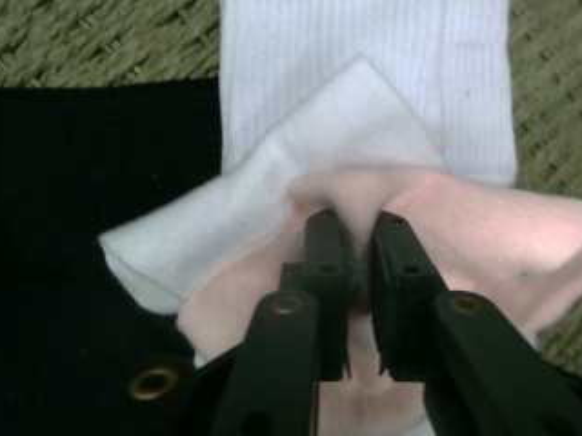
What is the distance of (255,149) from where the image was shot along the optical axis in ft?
0.334

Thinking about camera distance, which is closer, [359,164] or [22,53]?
[359,164]

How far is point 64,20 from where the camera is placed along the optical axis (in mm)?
127

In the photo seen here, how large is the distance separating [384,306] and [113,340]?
7.8 centimetres

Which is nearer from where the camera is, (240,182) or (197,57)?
(240,182)

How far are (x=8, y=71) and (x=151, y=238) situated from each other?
7.5cm

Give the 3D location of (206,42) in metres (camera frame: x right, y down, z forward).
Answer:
(-0.028, -0.058, 0.132)

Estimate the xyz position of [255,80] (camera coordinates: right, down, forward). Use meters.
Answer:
(-0.011, -0.042, 0.121)

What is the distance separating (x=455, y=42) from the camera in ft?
0.436

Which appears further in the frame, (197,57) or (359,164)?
(197,57)

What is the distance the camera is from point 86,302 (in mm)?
113

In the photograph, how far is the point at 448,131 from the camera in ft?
0.438

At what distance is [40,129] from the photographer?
0.120 meters

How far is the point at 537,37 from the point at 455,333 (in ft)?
0.459

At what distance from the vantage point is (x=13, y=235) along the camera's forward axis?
0.118 meters

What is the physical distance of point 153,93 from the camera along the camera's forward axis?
127mm

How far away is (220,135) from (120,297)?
0.186ft
